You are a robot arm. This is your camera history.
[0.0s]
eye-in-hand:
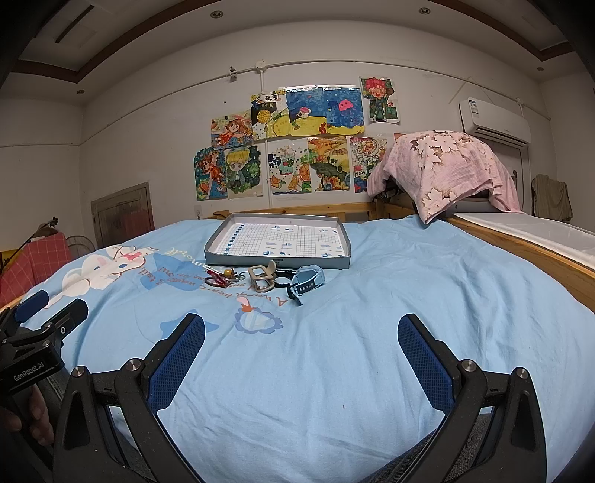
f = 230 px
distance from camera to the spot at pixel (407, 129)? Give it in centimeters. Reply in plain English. The camera is 129 centimetres from the spot at pixel (407, 129).
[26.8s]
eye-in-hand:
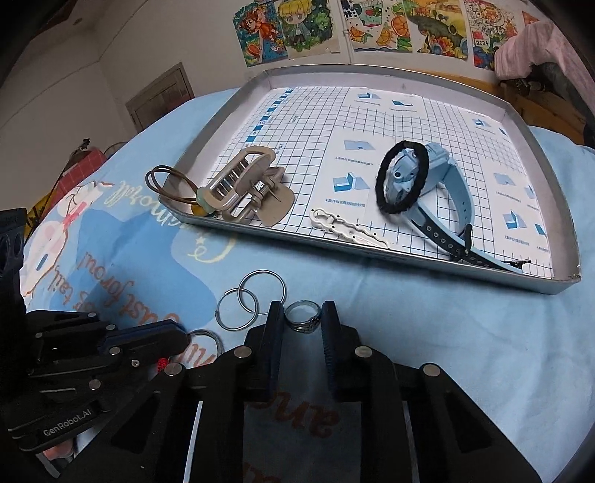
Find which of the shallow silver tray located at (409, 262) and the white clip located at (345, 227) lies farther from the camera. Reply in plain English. I think the white clip.
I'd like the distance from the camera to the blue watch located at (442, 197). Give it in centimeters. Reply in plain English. Roughly 14 centimetres.
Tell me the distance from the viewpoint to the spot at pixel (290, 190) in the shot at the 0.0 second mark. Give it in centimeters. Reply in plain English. Depth: 148 centimetres.
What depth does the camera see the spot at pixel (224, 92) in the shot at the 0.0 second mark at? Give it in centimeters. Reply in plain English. 131 centimetres.
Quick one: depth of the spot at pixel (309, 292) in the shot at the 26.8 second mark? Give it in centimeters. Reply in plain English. The camera is 13 centimetres from the spot at pixel (309, 292) in the shot at the 26.8 second mark.
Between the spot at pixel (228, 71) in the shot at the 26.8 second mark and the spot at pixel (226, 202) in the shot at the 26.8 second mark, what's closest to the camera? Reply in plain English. The nearer one is the spot at pixel (226, 202) in the shot at the 26.8 second mark.
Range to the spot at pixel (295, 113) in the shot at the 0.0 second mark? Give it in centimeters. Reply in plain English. Depth: 133 centimetres.
